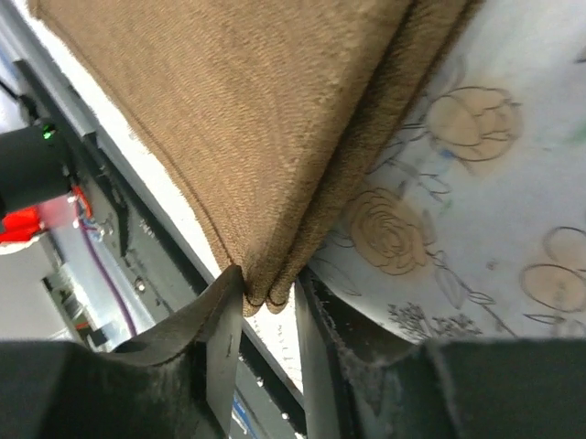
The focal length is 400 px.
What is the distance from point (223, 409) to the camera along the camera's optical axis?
0.311ft

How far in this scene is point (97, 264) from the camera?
439 millimetres

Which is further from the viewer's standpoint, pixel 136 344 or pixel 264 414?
pixel 264 414

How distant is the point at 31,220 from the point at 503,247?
2.743ft

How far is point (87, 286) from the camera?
2.037 ft

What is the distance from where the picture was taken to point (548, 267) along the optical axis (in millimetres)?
85

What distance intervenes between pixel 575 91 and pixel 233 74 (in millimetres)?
95

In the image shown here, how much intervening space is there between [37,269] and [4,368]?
2452 millimetres

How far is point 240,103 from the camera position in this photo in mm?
132

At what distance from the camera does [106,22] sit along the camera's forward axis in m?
0.19

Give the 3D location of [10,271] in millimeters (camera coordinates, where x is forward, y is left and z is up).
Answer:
(1955, 1465, -268)

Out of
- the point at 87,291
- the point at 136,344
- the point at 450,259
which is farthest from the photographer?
the point at 87,291

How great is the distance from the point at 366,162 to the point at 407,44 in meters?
0.03

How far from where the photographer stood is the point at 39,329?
192.6 centimetres

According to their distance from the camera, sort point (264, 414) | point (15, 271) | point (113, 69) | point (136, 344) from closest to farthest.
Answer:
point (136, 344), point (113, 69), point (264, 414), point (15, 271)

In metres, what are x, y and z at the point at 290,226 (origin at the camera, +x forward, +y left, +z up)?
(0.120, 0.001, -0.002)

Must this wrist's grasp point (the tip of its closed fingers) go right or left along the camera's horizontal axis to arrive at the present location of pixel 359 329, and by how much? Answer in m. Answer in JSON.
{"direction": "right", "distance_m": 0.023}

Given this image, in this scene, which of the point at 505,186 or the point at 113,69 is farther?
the point at 113,69

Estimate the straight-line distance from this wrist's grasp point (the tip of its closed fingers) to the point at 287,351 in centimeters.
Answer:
5.9

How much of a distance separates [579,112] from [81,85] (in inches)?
10.84

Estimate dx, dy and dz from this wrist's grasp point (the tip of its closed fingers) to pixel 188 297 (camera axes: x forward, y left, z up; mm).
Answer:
(110, 60, -32)

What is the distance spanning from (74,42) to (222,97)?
0.16 meters

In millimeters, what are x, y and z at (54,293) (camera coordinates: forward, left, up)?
(2050, 1287, -398)

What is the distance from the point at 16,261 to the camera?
1995mm

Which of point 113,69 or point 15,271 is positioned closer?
point 113,69

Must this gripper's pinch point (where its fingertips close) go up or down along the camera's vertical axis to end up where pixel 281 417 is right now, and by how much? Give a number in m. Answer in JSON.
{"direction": "down", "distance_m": 0.093}

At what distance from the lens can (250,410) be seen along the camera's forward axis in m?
0.26
